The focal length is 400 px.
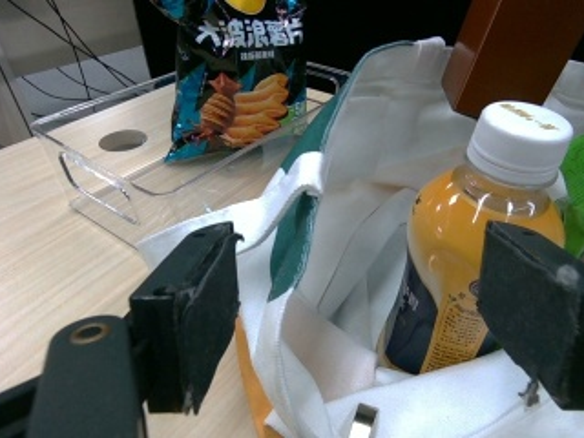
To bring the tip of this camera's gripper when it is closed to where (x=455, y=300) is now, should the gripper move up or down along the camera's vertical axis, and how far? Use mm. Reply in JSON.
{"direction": "down", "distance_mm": 25}

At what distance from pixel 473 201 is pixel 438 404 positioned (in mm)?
87

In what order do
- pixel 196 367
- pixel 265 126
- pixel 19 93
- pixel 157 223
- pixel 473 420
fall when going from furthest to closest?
pixel 19 93
pixel 265 126
pixel 157 223
pixel 473 420
pixel 196 367

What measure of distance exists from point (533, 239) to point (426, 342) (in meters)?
0.110

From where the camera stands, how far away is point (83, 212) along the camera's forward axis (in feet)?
1.158

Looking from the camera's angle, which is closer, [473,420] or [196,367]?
[196,367]

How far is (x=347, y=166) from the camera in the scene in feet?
0.971

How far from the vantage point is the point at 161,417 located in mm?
220

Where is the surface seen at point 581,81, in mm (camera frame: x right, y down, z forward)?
(219, -105, 279)

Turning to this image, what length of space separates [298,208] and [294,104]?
0.795ft

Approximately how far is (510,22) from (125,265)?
293 millimetres

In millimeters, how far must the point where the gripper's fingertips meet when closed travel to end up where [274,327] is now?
45

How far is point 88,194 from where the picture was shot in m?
0.372

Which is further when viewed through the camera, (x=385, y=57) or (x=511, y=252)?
(x=385, y=57)

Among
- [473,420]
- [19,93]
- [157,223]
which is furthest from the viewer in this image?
[19,93]

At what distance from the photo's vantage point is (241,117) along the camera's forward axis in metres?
0.372

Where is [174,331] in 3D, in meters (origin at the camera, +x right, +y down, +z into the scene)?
(-0.019, 0.018, 0.067)

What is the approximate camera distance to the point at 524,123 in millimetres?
122

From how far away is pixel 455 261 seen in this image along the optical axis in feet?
0.468

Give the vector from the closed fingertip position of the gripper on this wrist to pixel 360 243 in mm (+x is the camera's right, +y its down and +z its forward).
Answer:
(33, 12, 192)

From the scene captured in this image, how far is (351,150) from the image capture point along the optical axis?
11.37 inches

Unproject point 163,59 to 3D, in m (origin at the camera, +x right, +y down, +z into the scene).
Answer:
(-0.441, -0.553, 1.412)

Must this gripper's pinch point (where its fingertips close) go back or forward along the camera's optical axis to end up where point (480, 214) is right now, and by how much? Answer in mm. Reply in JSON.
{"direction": "forward", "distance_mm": 23}

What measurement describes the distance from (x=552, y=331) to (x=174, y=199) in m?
0.221

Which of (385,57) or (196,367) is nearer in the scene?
(196,367)

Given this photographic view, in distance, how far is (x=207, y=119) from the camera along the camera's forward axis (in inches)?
14.50

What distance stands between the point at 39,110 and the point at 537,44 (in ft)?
7.130
